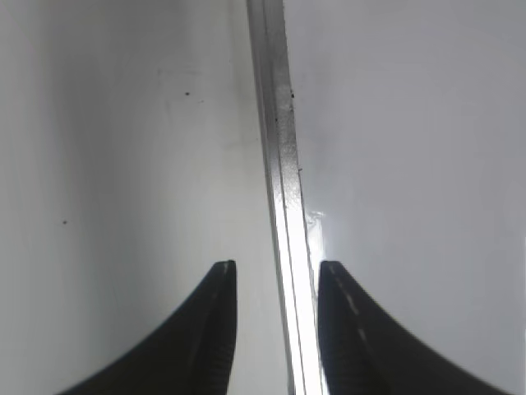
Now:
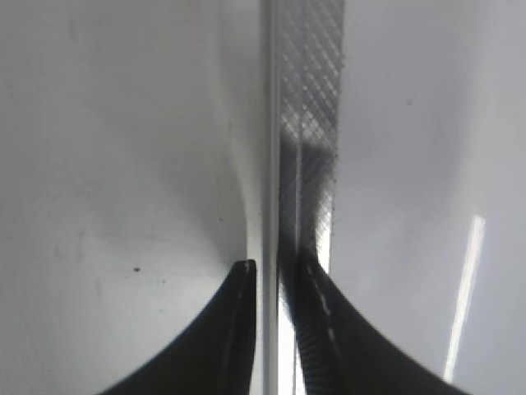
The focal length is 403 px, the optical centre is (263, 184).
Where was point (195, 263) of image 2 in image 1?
[217, 83]
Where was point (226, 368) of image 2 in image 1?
on the gripper
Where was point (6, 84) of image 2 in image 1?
out of view
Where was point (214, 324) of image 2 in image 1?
on the gripper
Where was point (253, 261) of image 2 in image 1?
on the gripper
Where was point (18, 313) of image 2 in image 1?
[129, 117]
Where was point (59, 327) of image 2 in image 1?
[150, 124]
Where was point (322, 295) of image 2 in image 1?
on the gripper
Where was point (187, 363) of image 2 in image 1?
on the gripper
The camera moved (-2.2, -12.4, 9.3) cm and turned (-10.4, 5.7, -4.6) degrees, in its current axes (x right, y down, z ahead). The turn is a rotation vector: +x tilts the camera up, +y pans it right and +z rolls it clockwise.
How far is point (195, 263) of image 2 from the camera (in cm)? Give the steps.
In image 1: (217, 83)
Lens distortion: small
Without the rotation = (217, 83) rotated by (10.4, -5.7, 4.6) degrees = (183, -7)
Shift in y = -7 - 263 = -270 px
Pixels from centre = -7 - 184 = -191 px
Depth = (focal length · move down - pixels from centre · move ahead) / shift = (403 · (-12.4) - (-191) · 9.3) / (-270) = (-4997.2 - (-1776.3)) / (-270) = -3220.9 / (-270) = 11.9 cm
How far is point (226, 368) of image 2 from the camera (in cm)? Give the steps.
In image 1: it moves with the camera, so can't triangulate
Estimated depth ≈ 6.8 cm
